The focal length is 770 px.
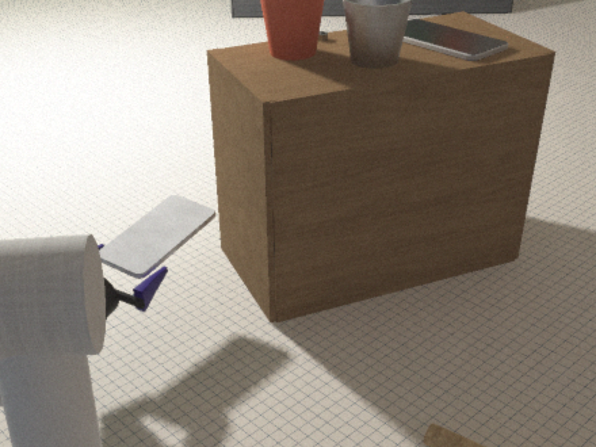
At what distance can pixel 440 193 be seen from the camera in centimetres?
102.9

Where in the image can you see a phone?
[156,236]

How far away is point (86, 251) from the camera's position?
41.8cm

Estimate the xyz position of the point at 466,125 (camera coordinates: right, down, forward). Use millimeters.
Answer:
(211, -122, 993)

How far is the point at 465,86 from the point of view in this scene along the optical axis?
0.964 metres

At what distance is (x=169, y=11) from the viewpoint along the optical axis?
7.710ft

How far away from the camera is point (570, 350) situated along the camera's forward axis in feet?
3.179

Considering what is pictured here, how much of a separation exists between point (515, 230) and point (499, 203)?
0.063 meters

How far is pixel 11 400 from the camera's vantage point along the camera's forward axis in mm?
431

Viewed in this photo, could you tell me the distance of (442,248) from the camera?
107.7cm

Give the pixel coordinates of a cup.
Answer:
(375, 25)

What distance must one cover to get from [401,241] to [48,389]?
67.8 centimetres

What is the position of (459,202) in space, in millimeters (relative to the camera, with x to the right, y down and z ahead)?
(216, -27, 1050)

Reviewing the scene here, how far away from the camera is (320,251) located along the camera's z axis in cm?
99.3
